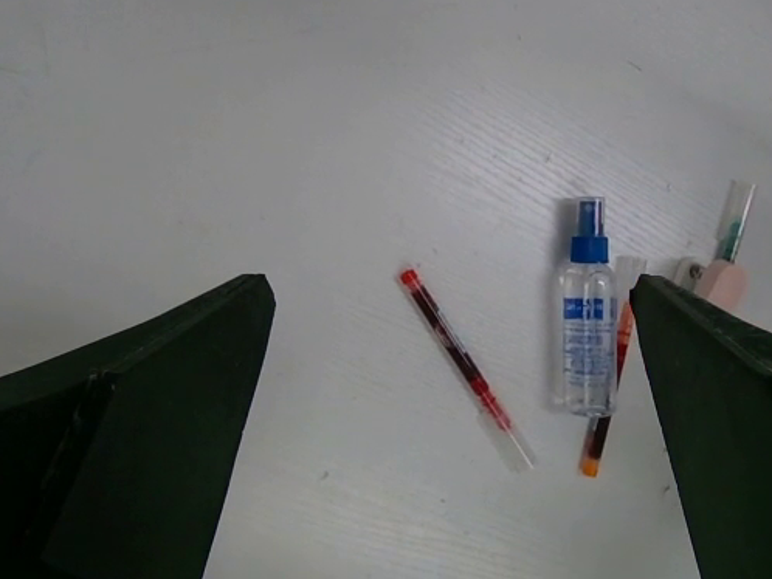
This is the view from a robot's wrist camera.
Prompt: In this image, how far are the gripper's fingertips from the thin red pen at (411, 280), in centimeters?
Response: 20.1 cm

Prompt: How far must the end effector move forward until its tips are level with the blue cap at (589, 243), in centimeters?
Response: 13.4 cm

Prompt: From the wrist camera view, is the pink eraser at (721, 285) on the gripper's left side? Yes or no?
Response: no

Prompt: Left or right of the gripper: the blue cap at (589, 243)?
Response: right

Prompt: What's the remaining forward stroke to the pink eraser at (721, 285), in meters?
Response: 0.120 m

